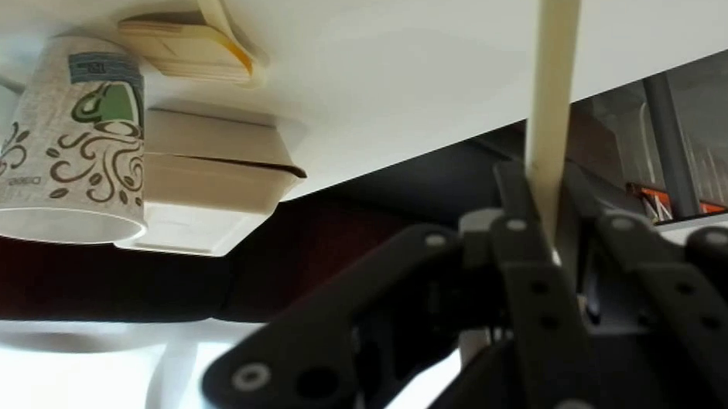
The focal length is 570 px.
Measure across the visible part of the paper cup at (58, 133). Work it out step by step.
Real size ≈ 12.8 cm
Endpoints: (58, 38), (58, 242)
Apparent size = 242 - 38 = 204 px
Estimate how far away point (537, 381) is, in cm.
7.3
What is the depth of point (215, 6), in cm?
31.9
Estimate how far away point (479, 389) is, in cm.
8.3
